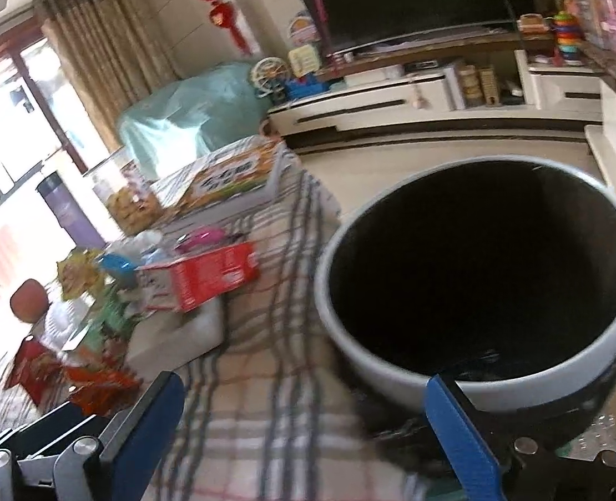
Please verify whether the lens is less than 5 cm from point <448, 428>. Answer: No.
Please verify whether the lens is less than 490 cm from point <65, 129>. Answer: Yes.
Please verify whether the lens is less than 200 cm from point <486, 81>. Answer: Yes.
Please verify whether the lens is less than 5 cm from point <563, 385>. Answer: No.
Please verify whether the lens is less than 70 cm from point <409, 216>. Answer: Yes.
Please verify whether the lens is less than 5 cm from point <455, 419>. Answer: No.
